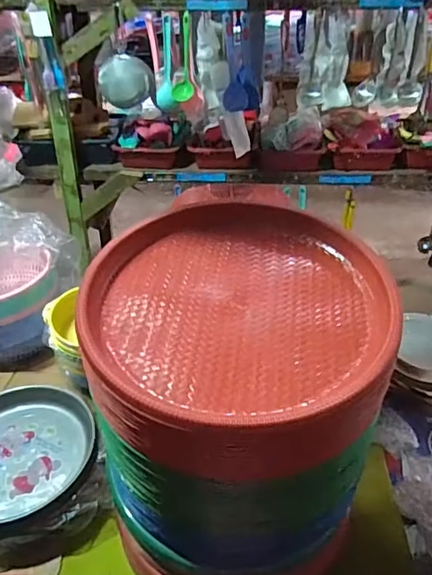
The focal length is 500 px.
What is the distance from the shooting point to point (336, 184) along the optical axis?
1.717 m

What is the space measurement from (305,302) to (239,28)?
3.584ft

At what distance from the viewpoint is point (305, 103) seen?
1523 millimetres

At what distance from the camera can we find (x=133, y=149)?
1.696m

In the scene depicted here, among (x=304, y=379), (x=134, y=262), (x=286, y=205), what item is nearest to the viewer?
(x=304, y=379)

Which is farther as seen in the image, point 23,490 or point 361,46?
point 361,46

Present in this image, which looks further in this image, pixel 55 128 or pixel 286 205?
pixel 55 128

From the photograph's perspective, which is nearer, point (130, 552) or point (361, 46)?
point (130, 552)

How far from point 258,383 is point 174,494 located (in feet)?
0.604

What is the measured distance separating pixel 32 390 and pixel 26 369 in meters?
0.103

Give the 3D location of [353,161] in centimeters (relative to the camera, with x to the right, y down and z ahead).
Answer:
(45.2, -41.6, 166.2)

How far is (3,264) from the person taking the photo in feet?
4.011

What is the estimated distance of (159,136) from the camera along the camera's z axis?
178.8 cm

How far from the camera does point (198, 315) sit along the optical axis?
25.19 inches

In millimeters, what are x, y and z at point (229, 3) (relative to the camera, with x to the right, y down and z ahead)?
(36, -788, 1388)

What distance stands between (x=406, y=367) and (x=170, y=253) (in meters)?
0.640

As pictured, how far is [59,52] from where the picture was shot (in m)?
1.489

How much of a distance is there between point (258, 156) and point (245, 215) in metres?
1.010

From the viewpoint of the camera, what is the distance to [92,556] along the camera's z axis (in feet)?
2.840

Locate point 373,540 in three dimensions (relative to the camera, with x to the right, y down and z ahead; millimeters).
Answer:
(276, 443, 893)

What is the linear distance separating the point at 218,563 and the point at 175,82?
1.289 metres

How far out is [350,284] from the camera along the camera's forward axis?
668mm

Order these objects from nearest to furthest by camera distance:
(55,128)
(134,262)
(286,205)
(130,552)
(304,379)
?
(304,379) < (134,262) < (130,552) < (286,205) < (55,128)
